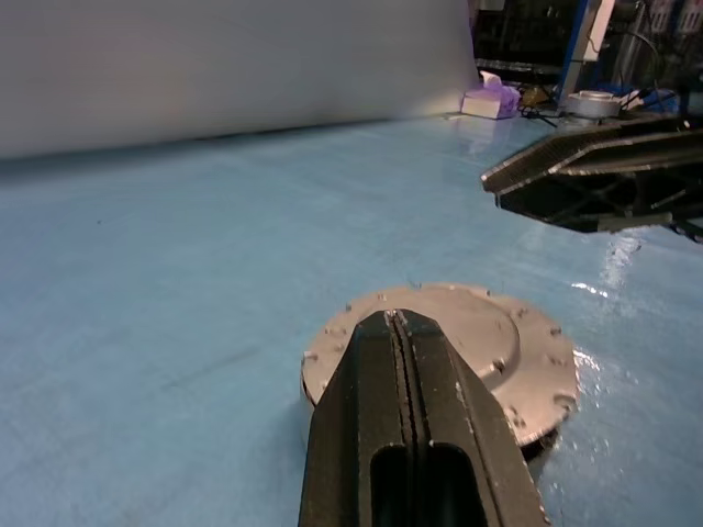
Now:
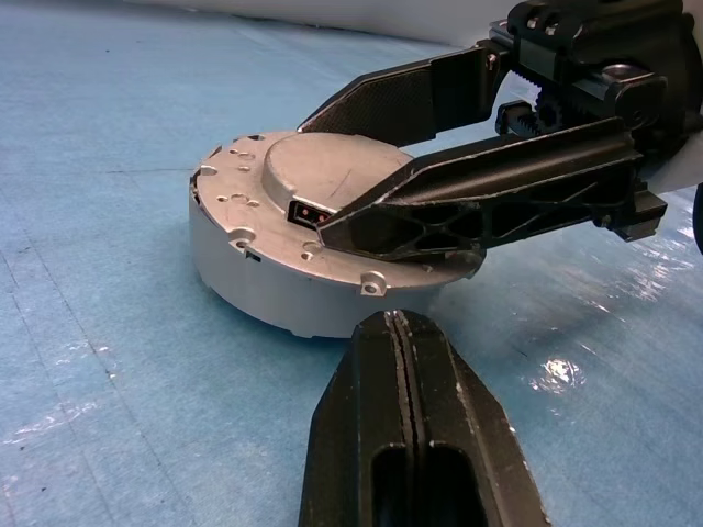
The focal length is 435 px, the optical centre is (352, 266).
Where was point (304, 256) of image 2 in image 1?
hidden
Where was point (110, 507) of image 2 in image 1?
out of view
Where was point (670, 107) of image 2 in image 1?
out of view
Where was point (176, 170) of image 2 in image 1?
[224, 363]
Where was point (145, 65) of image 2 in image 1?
[139, 229]
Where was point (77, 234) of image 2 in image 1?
[167, 488]
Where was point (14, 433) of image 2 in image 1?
out of view
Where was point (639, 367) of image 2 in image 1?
out of view
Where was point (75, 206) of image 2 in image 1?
[149, 449]
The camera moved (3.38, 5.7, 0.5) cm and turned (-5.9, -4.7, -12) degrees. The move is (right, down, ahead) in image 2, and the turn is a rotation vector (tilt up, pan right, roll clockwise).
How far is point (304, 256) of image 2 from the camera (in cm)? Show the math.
In image 1: hidden, so can't triangulate
Depth ≈ 11.0 cm
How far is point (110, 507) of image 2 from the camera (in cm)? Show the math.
In image 1: out of view, so can't triangulate
Depth ≈ 8.8 cm
